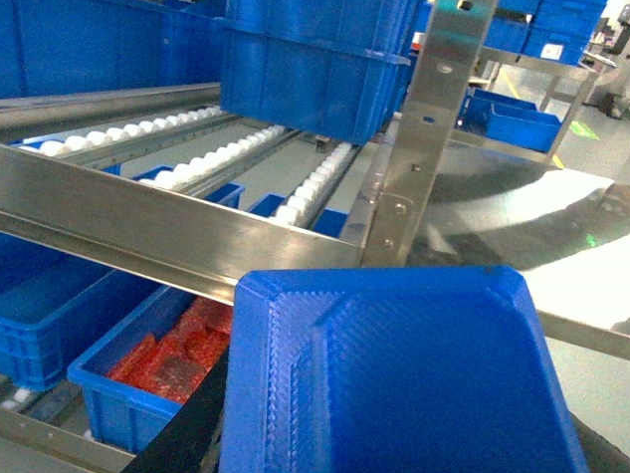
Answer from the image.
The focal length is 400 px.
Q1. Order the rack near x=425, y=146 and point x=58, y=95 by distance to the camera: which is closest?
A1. rack near x=425, y=146

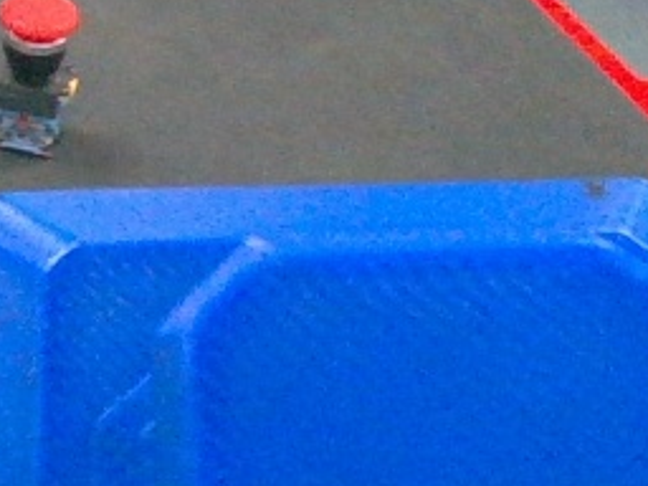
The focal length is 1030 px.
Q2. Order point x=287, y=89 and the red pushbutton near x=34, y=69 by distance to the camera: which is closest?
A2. red pushbutton near x=34, y=69

